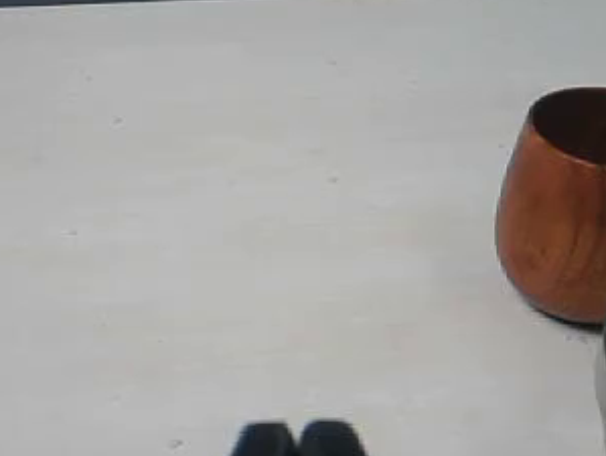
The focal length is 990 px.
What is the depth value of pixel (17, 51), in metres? 0.595 metres
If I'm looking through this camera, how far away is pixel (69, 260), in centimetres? 42.8 centimetres
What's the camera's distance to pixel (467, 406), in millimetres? 363 millimetres
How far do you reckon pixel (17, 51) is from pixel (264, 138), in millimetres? 178 millimetres
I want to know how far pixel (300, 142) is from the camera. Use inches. 20.4 inches
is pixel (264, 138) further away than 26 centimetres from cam yes
